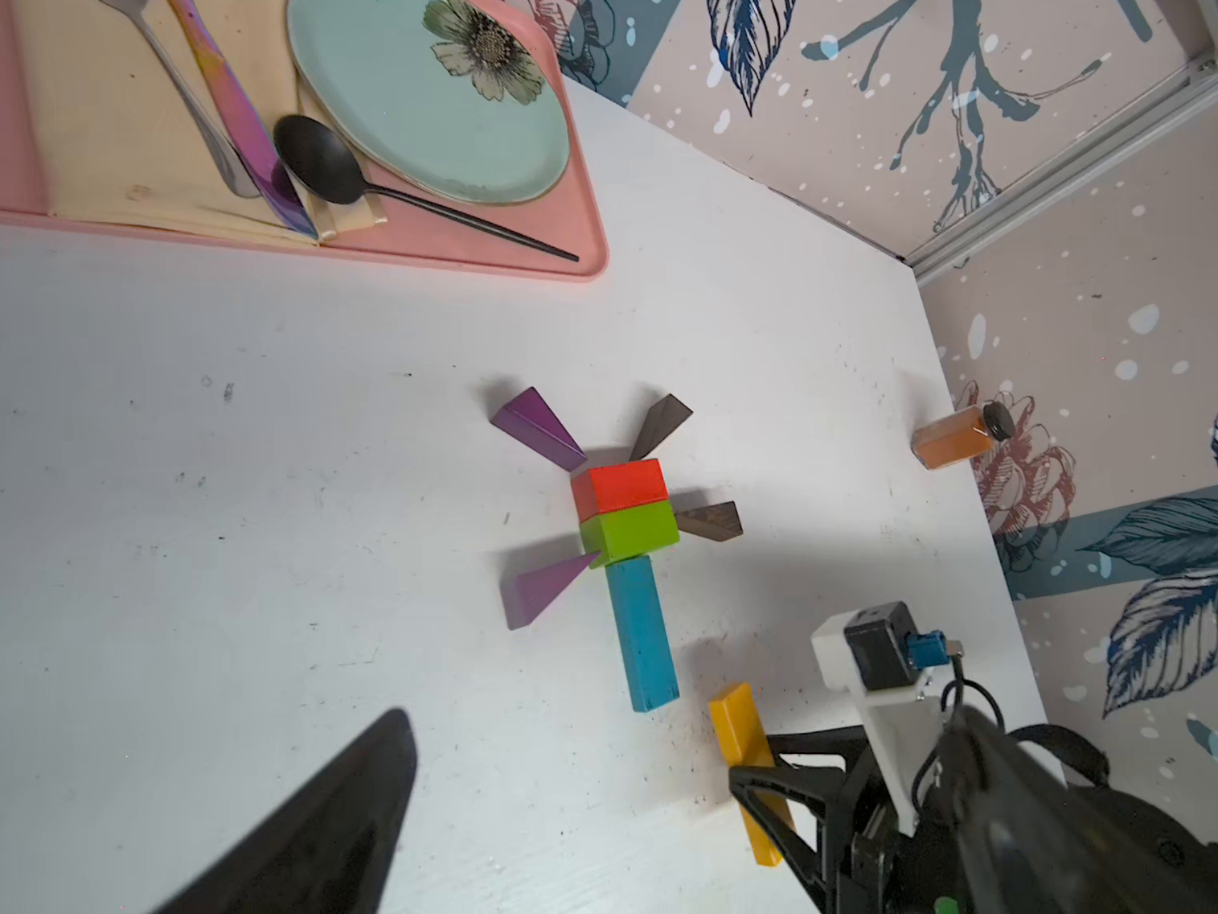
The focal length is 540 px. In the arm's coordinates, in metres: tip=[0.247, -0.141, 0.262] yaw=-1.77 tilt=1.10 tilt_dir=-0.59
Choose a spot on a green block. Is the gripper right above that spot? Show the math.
Green block: pixel (629, 533)
Where the gripper would land: (378, 736)
Error right in the picture ≈ 0.121 m
Error up in the picture ≈ 0.113 m
Picture right, in the arm's axes = (cos(yaw), sin(yaw)) = (cos(-1.77), sin(-1.77)) = (-0.198, -0.980)
Picture up, in the arm's axes = (-sin(yaw), cos(yaw)) = (0.980, -0.198)
Move = error right × picture right + error up × picture up = 0.121 × (-0.198, -0.980) + 0.113 × (0.980, -0.198) = (0.087, -0.141) m
Target = tip + move = (0.247, -0.141) + (0.087, -0.141) = (0.334, -0.282) m
Distance to move = √(0.087² + (-0.141)²) = 0.166 m
Lined up (within 0.02 m)? 0.166 ≥ 0.02, so no
